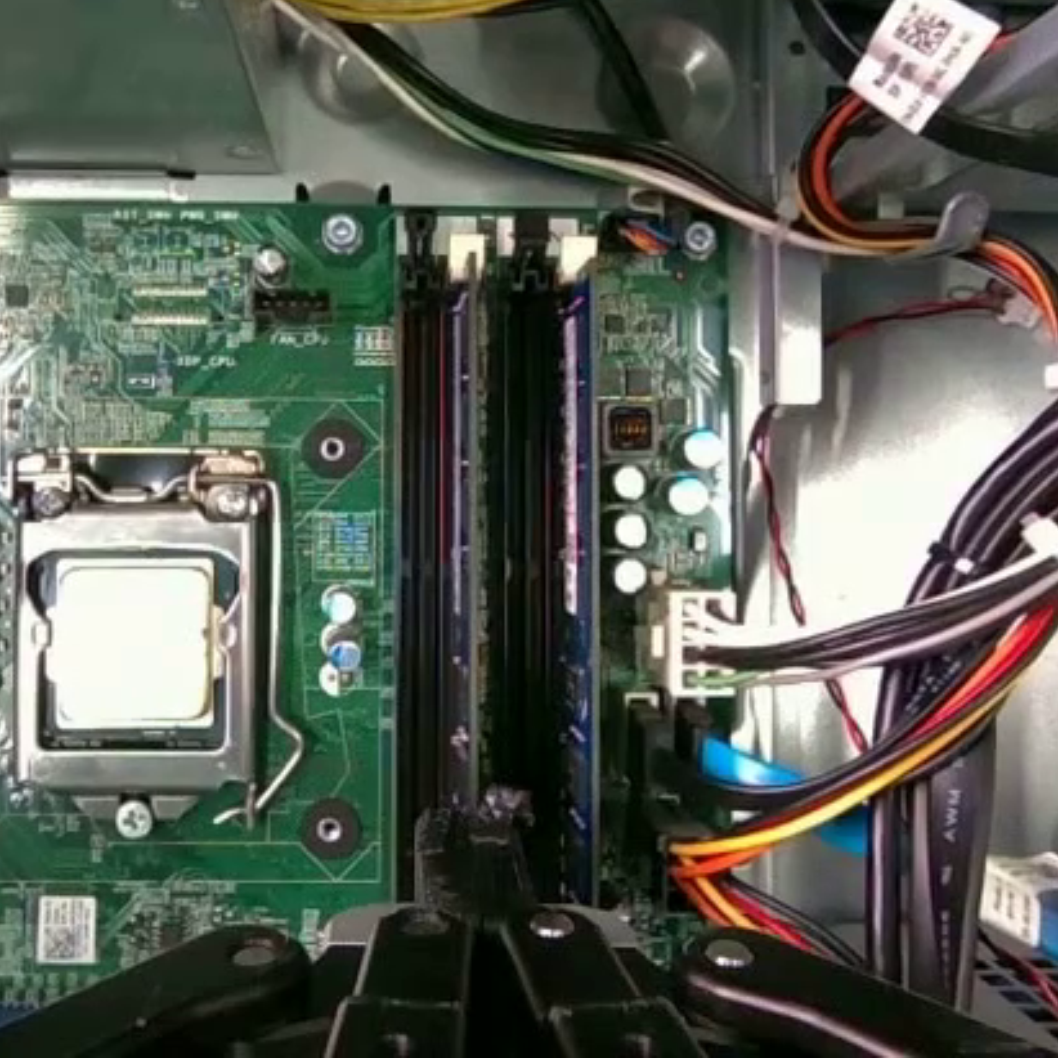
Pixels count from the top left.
Does the CPU socket have a width below 100 mm? True or false?
True
Work out the camera-relative left/right, up/down and forward/back move that takes the CPU socket located at x=142, y=544 to the spot where the motherboard located at x=75, y=570 is. Use millimetres.
Left: 13 mm, down: 5 mm, back: 1 mm
